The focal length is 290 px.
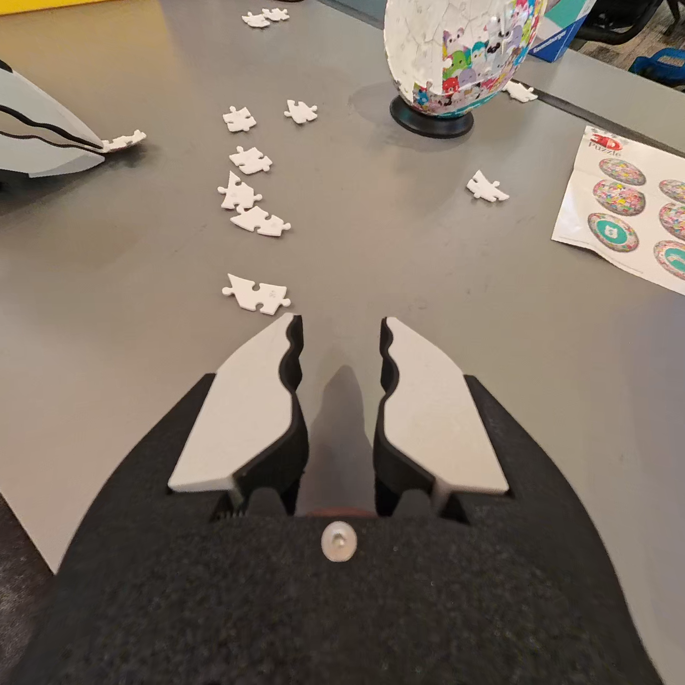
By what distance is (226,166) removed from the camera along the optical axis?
9.91 inches

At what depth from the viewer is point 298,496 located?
0.145 metres

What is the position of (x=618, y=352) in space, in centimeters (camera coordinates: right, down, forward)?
(18.8, 0.7, 19.6)

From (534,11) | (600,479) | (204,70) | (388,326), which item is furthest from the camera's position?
(204,70)

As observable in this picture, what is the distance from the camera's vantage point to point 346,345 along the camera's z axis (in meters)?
0.184

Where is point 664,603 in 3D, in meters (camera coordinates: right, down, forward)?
(0.152, 0.123, 0.136)

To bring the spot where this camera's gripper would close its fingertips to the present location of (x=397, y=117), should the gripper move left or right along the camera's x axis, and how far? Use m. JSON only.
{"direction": "right", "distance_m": 0.058}

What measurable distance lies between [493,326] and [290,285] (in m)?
0.144

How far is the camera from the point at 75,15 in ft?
1.153

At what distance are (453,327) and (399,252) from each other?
73 mm

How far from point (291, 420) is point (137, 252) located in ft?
0.665

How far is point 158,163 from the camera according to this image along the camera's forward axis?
0.246 metres

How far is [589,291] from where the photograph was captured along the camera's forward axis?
219mm

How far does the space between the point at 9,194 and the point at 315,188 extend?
23.2 cm

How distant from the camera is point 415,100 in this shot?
0.271 meters

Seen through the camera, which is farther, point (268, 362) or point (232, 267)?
point (232, 267)

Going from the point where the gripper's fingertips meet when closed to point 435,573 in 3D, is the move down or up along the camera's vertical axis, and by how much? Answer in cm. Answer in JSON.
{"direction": "down", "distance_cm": 4.7}

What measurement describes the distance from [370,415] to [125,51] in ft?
1.569

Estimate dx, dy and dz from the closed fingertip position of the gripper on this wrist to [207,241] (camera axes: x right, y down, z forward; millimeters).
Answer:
(-100, -65, 70)

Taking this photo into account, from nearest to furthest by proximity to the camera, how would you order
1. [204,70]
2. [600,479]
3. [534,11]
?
[600,479]
[534,11]
[204,70]

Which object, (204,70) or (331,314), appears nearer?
(331,314)

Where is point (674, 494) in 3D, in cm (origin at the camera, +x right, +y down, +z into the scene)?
(18.2, 8.4, 15.8)

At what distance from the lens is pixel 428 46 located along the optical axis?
0.232m

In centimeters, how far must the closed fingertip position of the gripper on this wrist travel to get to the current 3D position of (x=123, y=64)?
41.1

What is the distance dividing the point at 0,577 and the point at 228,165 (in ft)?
0.958

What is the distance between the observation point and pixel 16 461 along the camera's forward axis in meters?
0.142
